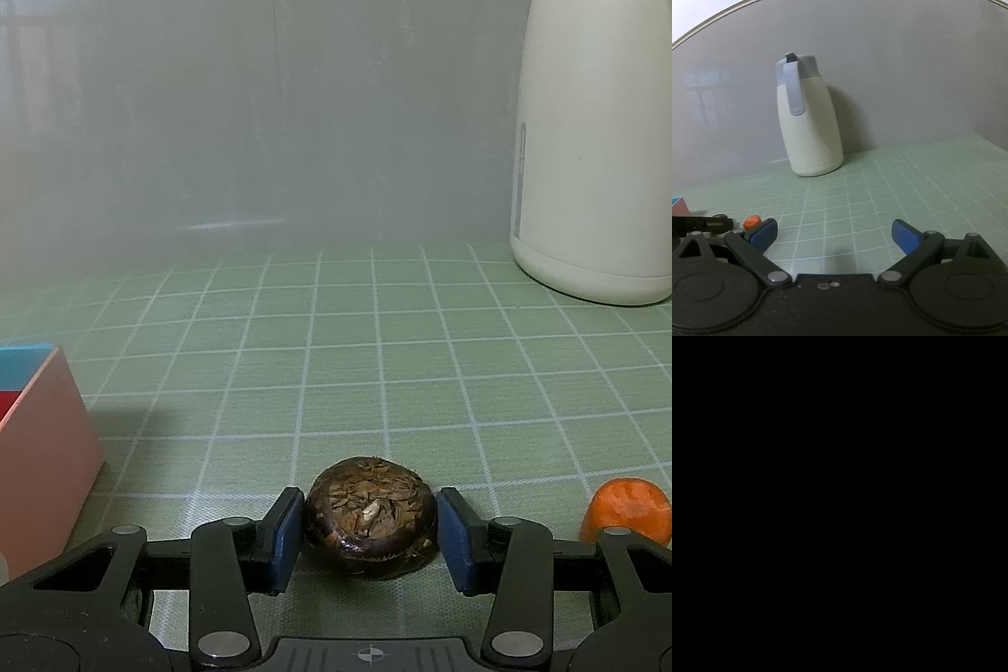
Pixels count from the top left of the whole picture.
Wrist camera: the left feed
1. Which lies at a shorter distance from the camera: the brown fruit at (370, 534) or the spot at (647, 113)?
Looks like the brown fruit at (370, 534).
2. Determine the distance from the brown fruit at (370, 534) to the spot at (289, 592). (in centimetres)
Around 3.5 cm.
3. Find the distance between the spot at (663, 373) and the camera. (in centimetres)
21.9 cm or so.
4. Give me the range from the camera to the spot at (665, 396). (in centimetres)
20.4 cm, roughly.
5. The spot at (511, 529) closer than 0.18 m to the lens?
Yes
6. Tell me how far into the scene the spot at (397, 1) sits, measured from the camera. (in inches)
It's 12.3 in away.
